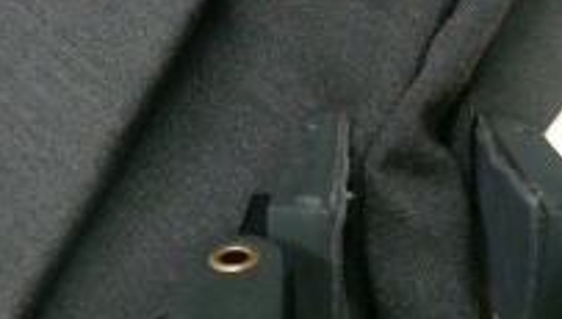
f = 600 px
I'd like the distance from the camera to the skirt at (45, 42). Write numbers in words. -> One hundred twenty-seven millimetres.
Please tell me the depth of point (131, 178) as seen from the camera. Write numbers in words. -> One hundred twenty-five millimetres.
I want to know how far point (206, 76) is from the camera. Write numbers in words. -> One hundred twenty-seven millimetres.
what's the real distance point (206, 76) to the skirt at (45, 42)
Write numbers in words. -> Thirty-two millimetres.
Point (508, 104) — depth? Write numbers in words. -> One hundred fifteen millimetres.
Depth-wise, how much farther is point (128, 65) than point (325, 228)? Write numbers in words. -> Forty-six millimetres.
